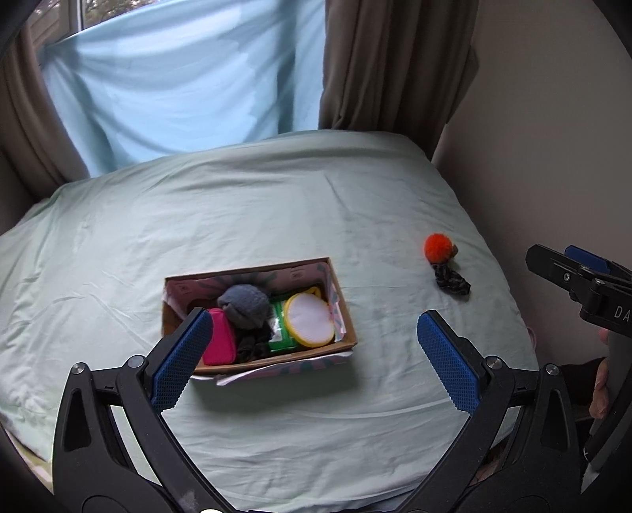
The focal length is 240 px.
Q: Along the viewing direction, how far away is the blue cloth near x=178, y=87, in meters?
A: About 0.640 meters.
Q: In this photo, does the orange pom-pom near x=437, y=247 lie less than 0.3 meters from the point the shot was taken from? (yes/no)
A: no
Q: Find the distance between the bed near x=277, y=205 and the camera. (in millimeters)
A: Maybe 650 millimeters.
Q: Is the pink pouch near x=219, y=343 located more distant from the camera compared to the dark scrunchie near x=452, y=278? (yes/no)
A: no
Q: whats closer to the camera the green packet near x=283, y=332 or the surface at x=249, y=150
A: The nearer one is the green packet near x=283, y=332.
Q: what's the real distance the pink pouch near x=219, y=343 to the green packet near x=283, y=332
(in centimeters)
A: Approximately 11.5 centimeters.
